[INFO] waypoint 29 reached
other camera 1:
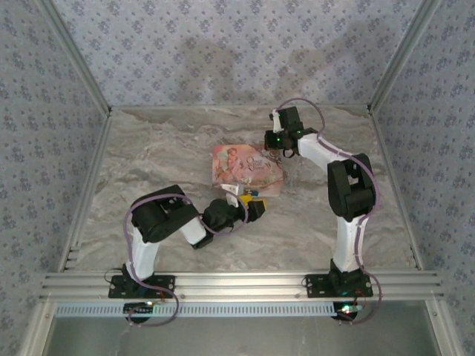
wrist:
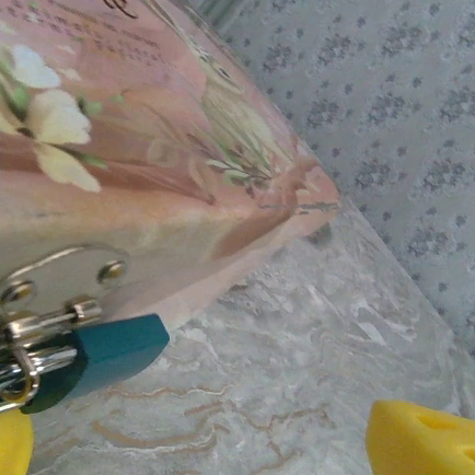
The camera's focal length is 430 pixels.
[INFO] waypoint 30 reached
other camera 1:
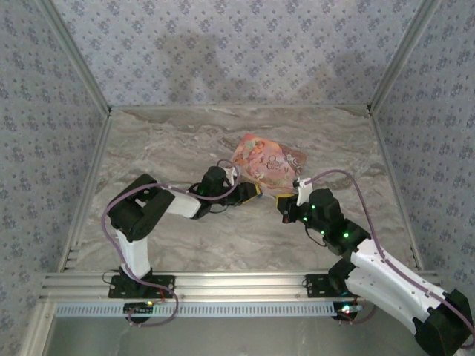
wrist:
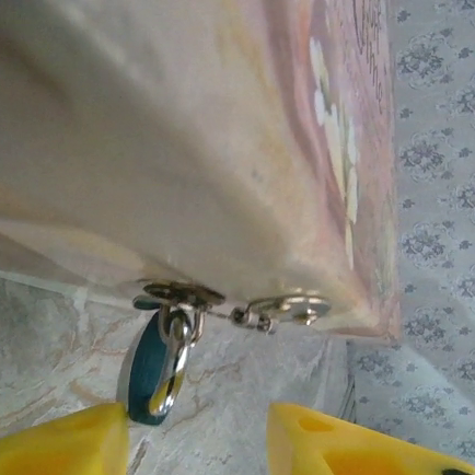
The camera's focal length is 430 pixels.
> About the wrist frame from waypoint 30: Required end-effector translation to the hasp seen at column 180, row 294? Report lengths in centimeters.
0.3 cm to the left, 3.5 cm up and 0.3 cm back in the hand's frame.
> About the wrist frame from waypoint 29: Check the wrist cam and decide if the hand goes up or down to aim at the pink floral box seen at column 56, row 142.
Nudge it up.
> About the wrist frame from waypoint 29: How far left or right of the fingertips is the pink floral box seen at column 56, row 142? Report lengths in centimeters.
Something like 2.0 cm to the left.
